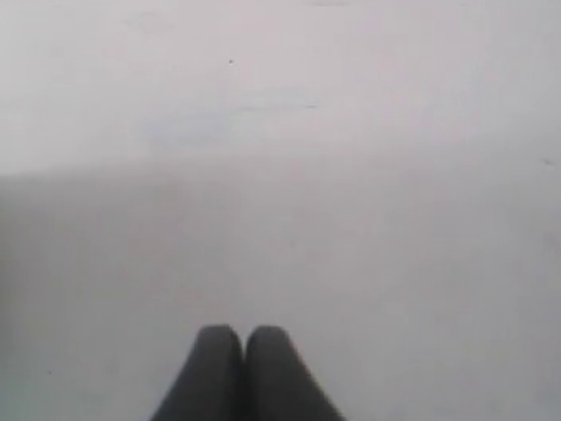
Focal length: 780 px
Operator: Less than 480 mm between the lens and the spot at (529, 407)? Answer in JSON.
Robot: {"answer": true}
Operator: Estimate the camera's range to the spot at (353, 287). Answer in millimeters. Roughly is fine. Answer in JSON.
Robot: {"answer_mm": 362}
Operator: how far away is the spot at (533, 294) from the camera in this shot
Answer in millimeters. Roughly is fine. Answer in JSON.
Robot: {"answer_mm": 355}
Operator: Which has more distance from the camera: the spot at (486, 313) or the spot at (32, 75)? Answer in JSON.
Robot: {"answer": "spot at (32, 75)"}
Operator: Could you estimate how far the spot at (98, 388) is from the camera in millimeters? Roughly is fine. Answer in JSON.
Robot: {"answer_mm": 323}
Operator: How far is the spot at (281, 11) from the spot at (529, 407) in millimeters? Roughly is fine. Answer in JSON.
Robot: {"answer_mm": 378}
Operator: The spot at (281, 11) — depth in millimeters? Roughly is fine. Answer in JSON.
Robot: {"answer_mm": 597}
